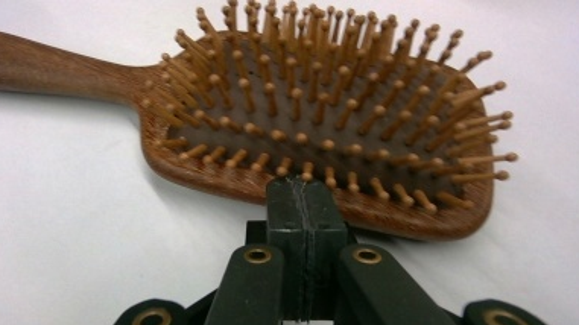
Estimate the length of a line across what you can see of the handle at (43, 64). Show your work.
True span ≈ 2.1 cm
Edge pixels: (39, 92), (47, 45)
Span in pixels = √((47 - 39)² + (92 - 45)²) = 48 px
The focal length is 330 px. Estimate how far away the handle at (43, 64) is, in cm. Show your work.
Depth = focal length · true span / span in pixels = 330 · 2.1 / 48 = 14.4 cm
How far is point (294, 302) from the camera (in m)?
0.076
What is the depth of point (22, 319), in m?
0.105
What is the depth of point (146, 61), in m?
0.166
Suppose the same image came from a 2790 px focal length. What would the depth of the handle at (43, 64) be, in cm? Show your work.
Depth = focal length · true span / span in pixels = 2790 · 2.1 / 48 = 122.1 cm
